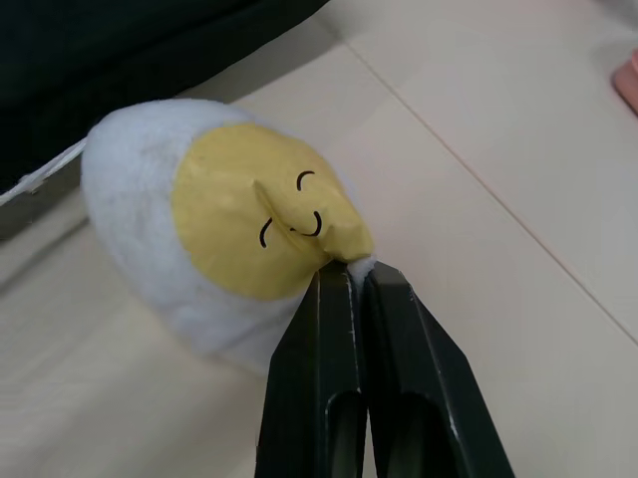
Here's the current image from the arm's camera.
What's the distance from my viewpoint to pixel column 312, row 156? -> around 4.1 inches
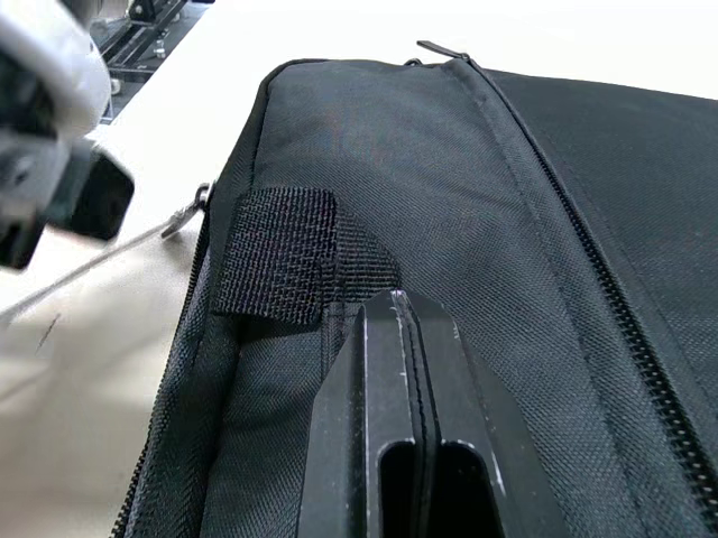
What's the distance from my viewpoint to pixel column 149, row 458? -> around 3.3 inches
